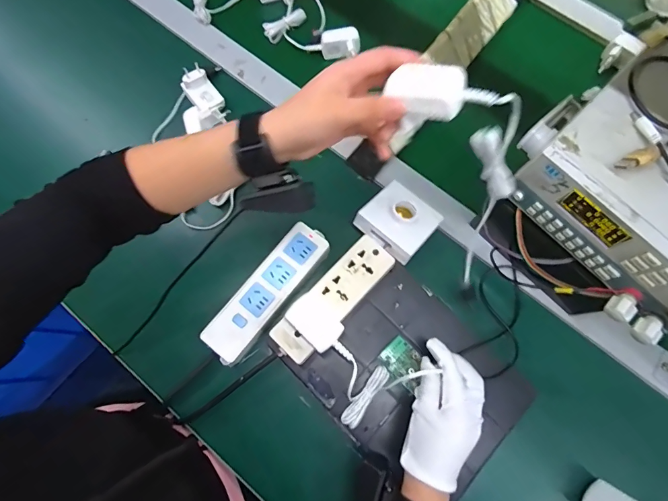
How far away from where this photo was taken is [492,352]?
1.545 feet

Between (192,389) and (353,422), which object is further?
(192,389)

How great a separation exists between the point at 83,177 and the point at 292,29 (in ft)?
1.438

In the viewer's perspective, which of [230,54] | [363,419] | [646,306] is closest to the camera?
[646,306]

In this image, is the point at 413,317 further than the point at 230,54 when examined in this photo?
No

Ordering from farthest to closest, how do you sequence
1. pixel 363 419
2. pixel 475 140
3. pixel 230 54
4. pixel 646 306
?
pixel 230 54 > pixel 363 419 > pixel 646 306 > pixel 475 140

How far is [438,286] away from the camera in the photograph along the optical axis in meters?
0.493

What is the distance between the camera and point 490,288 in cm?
52.1

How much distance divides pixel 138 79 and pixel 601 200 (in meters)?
0.936

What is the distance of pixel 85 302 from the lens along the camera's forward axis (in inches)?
18.92

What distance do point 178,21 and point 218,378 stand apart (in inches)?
21.90

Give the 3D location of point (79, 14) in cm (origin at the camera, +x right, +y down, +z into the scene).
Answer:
(-49.5, -45.9, 75.7)

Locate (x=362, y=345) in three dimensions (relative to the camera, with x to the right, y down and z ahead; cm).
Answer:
(3.6, 11.8, 48.1)

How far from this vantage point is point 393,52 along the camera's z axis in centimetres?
31.0

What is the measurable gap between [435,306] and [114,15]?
84.1 centimetres

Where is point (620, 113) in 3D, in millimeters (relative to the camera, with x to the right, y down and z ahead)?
(266, -127, 346)

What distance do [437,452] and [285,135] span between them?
0.335 meters

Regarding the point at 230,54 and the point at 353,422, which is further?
the point at 230,54

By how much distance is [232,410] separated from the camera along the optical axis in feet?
1.569

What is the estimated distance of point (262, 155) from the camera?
339 millimetres

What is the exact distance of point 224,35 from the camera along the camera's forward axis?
0.632 m

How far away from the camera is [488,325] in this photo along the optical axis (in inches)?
18.97

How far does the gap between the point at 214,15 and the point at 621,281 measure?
2.257 ft
